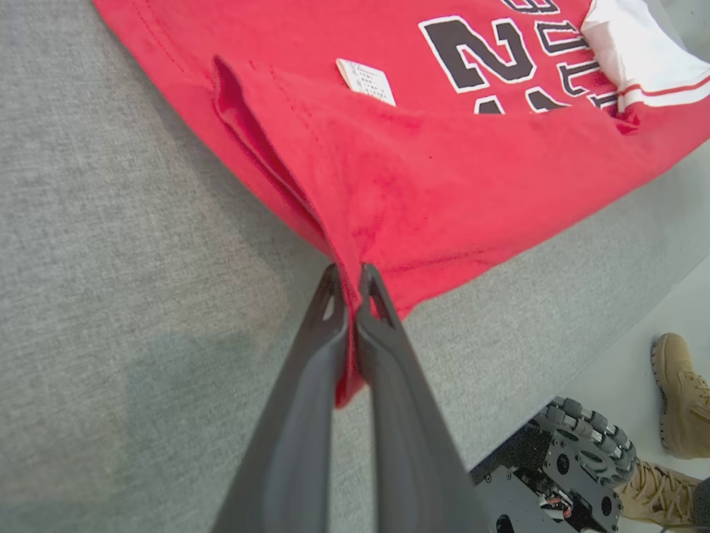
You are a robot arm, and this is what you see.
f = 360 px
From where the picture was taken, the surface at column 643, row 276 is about 11.2 inches away.
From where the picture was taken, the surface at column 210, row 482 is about 4.7 inches away.
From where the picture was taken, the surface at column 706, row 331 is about 41.0 inches away.
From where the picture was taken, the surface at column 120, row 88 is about 4.6 inches away.
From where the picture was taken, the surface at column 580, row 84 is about 9.6 inches away.
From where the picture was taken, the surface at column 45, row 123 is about 4.1 inches away.
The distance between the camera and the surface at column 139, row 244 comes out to 4.5 inches.
